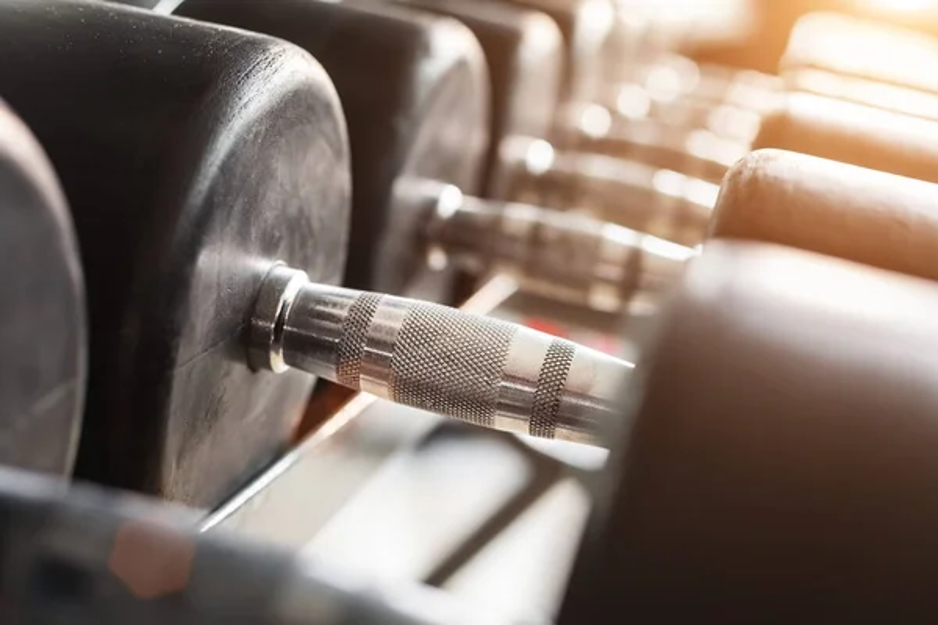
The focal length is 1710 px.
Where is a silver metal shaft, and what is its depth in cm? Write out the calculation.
Pixel: (436, 360)
Edge pixels: (255, 313), (615, 403)
Span in pixels = √((615 - 255)² + (403 - 313)²) = 371 px
Actual span ≈ 11.5 cm
Depth = focal length · actual span / span in pixels = 1710 · 11.5 / 371 = 53.0 cm
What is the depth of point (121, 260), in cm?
49.5
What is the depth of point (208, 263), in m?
0.509
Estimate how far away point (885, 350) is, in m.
0.386
